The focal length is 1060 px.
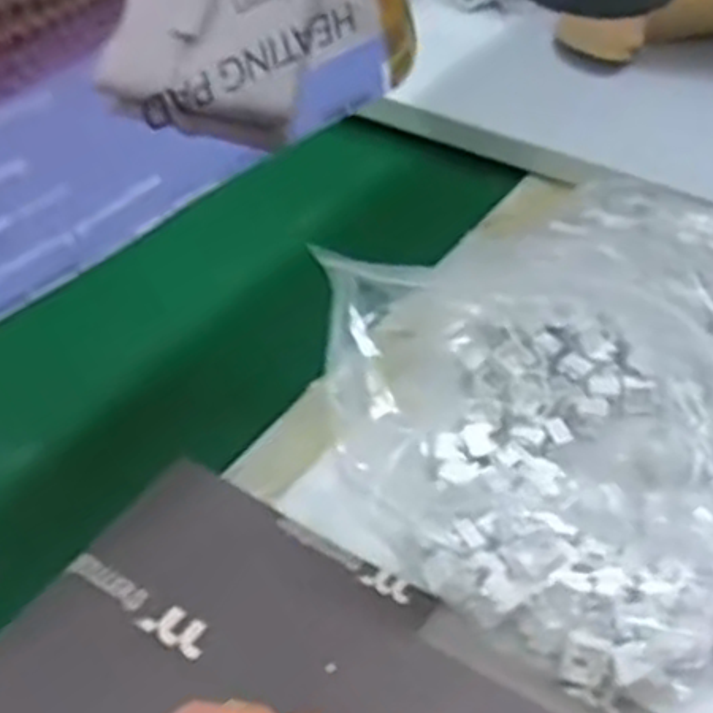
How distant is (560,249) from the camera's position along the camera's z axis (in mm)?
707

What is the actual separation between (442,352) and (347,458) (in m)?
0.146

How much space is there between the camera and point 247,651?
0.543 meters

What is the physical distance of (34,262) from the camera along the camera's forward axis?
1.196ft

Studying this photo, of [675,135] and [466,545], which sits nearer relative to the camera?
[466,545]

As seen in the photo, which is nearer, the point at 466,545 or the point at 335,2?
the point at 335,2

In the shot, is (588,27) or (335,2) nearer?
(335,2)

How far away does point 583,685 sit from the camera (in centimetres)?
49.6

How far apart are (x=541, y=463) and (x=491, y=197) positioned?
13.57 inches

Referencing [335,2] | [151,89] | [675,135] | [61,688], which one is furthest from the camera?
[675,135]

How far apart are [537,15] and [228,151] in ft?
2.073

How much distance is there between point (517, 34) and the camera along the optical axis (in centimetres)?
97.7

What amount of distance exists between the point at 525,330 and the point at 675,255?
0.384 feet

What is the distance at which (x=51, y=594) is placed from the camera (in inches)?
21.69

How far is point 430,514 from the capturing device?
0.553 meters

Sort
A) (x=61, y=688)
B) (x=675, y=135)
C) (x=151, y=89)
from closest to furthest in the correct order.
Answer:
(x=151, y=89)
(x=61, y=688)
(x=675, y=135)

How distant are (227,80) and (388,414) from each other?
23.5cm

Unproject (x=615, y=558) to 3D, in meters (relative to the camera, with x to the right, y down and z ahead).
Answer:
(0.135, 0.105, 0.536)

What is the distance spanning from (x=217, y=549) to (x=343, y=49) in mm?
271

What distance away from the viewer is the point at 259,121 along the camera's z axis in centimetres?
41.7

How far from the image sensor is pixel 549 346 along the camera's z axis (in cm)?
65.0

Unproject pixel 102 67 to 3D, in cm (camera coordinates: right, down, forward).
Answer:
(-8.1, -9.4, 36.2)

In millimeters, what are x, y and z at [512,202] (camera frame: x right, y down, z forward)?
(118, -115, 782)
